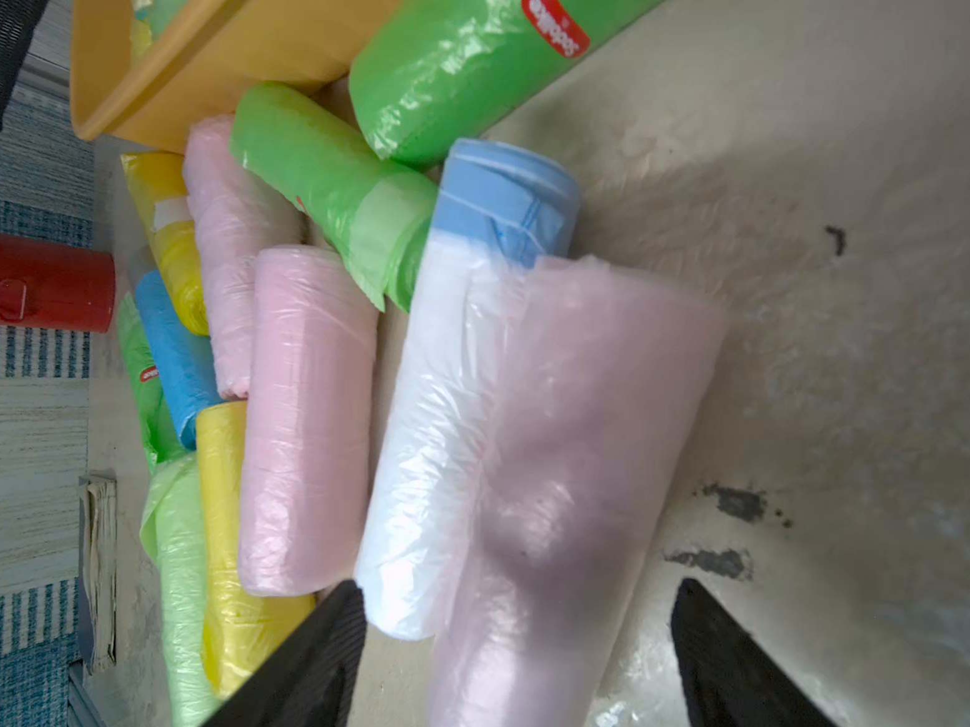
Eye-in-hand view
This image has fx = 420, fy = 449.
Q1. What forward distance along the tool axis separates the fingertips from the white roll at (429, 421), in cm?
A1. approx. 4.6 centimeters

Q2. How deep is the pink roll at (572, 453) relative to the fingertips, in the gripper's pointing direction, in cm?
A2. approx. 1.6 centimeters

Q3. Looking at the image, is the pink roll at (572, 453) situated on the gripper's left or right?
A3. right

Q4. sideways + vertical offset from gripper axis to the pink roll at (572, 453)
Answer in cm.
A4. 1.2 centimeters to the right, 2.9 centimeters up

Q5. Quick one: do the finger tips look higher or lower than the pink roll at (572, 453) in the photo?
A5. lower

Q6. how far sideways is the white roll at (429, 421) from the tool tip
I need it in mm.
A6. 28 millimeters to the left

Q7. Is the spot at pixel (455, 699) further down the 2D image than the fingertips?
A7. yes

